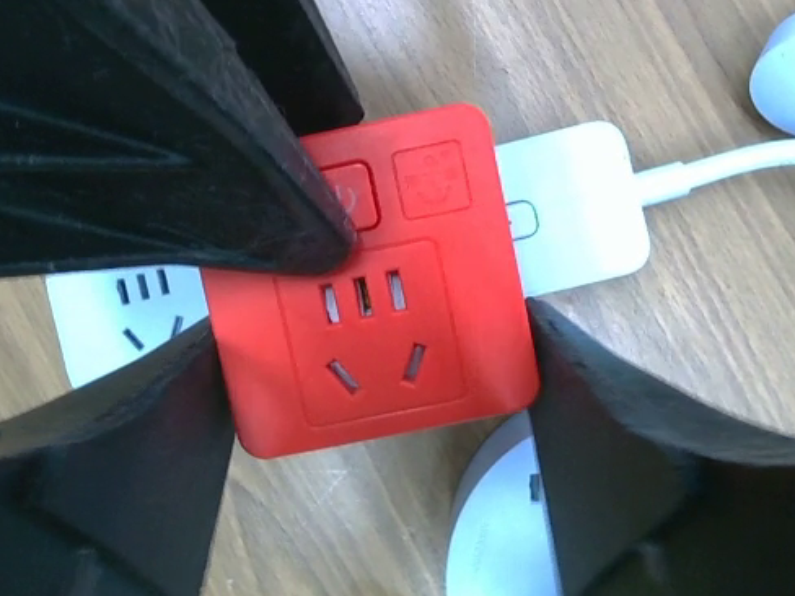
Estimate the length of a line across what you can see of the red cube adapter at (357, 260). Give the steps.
Physical size ≈ 5.8 cm
Edge pixels: (333, 132), (391, 434)
Apparent size = √((391 - 333)² + (434 - 132)²) = 308 px
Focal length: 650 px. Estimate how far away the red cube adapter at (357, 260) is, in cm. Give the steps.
Depth = focal length × physical size / apparent size = 650 × 5.8 / 308 = 12.2 cm
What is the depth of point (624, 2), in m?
0.20
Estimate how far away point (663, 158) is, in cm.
20.3
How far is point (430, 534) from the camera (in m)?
0.21
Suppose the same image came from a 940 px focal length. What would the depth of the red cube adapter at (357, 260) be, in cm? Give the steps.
Depth = focal length × physical size / apparent size = 940 × 5.8 / 308 = 17.7 cm
